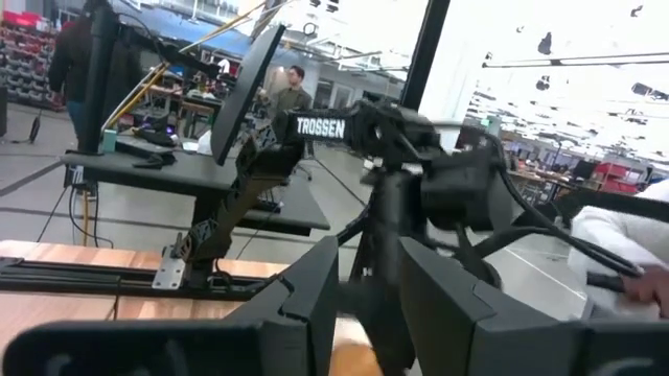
| the spot at 113,22 observed depth | 78.4 centimeters |
| the spot at 442,216 vs the spot at 201,186 farther | The spot at 201,186 |
| which farther the spot at 58,290 or the spot at 399,137 | The spot at 58,290 |
| the spot at 33,278 camera range | 60.9 centimeters |
